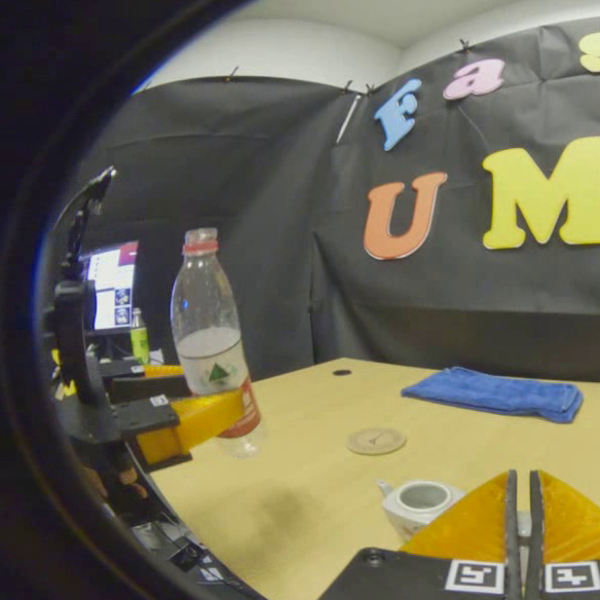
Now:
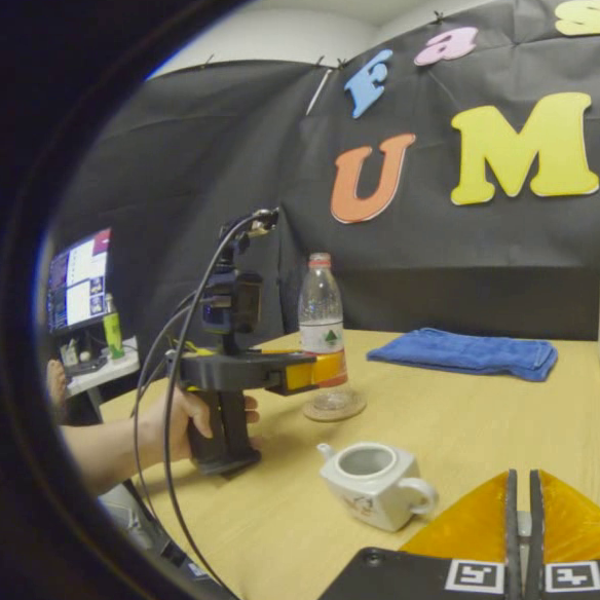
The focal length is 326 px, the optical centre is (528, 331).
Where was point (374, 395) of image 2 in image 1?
[411, 431]
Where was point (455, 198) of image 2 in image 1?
[487, 242]
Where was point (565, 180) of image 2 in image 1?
[593, 229]
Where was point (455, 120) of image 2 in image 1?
[486, 162]
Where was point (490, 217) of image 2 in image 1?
[520, 262]
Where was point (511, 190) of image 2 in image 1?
[541, 237]
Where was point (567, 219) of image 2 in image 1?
[594, 267]
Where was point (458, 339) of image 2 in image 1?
[489, 379]
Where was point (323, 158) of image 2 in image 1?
[355, 190]
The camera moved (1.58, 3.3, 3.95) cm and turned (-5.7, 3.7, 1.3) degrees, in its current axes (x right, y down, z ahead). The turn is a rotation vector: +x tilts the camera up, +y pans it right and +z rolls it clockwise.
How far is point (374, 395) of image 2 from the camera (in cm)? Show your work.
In image 1: (411, 431)
Lens distortion: too large to triangulate
Depth: about 43.5 cm
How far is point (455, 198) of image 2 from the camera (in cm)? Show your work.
In image 1: (487, 242)
Lens distortion: too large to triangulate
Depth: about 70.7 cm
